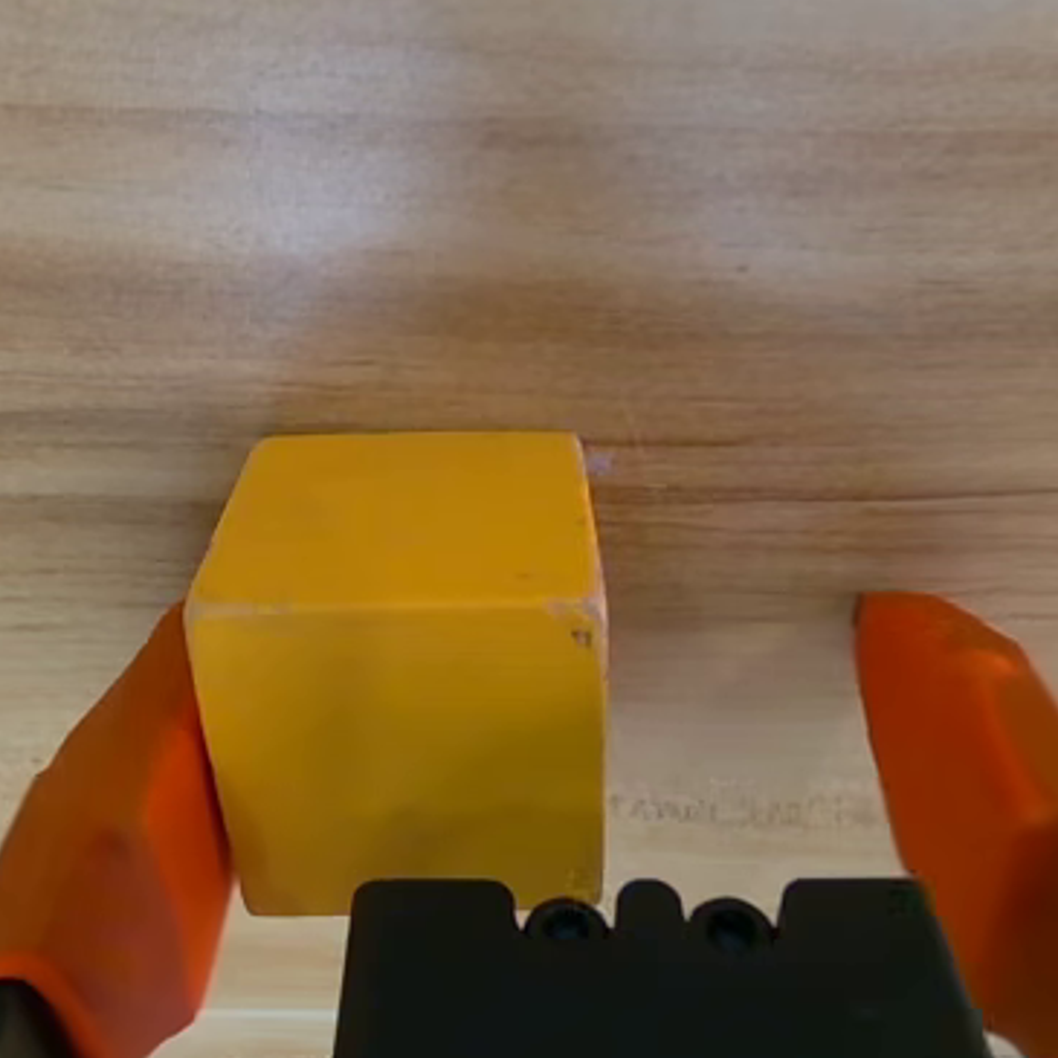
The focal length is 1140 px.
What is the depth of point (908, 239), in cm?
12.8
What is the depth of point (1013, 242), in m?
0.128
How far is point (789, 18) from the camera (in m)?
0.116
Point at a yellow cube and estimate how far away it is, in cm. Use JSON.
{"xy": [398, 624], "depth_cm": 10.4}
